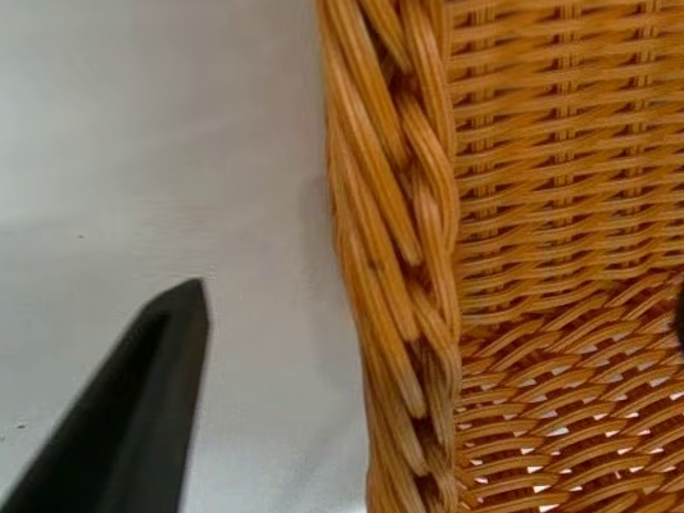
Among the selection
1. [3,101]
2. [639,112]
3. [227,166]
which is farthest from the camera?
[639,112]

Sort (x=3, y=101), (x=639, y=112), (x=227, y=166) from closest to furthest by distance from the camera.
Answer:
(x=3, y=101), (x=227, y=166), (x=639, y=112)

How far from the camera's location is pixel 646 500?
7.28 inches

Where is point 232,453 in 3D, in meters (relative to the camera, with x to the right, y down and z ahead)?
(-0.029, 0.052, 0.218)

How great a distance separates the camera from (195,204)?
18.7 centimetres

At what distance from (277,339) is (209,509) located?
0.176 feet

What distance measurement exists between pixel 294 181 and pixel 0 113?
63 millimetres

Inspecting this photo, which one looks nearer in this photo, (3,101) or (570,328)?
(3,101)

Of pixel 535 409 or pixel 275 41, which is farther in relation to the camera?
pixel 535 409

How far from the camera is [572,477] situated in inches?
7.48

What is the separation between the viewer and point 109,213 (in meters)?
0.180

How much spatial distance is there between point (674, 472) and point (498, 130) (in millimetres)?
93

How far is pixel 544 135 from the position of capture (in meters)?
0.205

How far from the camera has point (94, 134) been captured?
0.173 m

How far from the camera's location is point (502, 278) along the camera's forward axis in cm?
21.7

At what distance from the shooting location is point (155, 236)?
18.6 centimetres

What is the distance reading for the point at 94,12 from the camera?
0.540 ft

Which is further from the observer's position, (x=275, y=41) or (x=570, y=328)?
(x=570, y=328)

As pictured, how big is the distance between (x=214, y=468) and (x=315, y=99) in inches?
3.90

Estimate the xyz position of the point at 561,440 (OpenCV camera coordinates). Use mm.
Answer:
(54, 45, 198)

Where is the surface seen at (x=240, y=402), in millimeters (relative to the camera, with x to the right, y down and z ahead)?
(-26, 38, 212)

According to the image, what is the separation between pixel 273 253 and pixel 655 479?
106 millimetres
